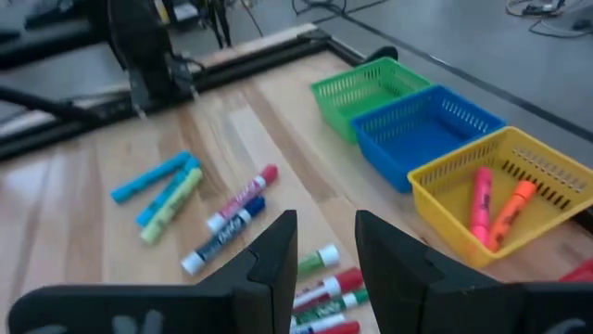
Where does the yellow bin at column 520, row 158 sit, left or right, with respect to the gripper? Right.
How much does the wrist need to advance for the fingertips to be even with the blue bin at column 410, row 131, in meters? 0.341 meters.
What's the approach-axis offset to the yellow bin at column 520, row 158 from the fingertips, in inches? 9.2 inches.
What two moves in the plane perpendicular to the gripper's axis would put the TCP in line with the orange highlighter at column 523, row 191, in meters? 0.238 meters right / 0.084 meters down.
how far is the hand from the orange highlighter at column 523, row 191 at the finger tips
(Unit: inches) 12.8 inches.
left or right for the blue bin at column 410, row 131 Right.
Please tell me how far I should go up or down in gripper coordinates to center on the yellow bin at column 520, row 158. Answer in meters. 0.055 meters down.
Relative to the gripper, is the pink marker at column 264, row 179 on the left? Yes.
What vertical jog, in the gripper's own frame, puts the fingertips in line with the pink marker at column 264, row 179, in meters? 0.100 meters down.
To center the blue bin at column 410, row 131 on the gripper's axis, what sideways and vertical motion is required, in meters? 0.156 meters right / 0.049 meters down.
